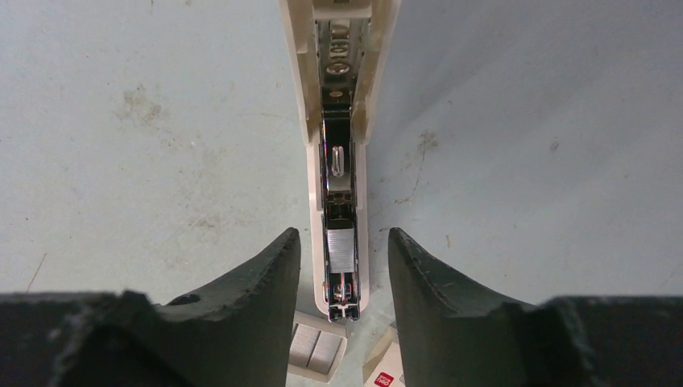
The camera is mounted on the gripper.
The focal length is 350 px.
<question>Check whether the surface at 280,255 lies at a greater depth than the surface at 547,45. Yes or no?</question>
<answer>no</answer>
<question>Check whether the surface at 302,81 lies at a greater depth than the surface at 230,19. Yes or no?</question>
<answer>no</answer>
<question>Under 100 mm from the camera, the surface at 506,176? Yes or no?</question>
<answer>no</answer>
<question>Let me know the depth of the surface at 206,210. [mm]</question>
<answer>183</answer>
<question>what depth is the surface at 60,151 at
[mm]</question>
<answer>175</answer>
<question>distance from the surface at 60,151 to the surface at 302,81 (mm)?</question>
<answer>147</answer>
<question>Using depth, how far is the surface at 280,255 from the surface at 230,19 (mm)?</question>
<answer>126</answer>
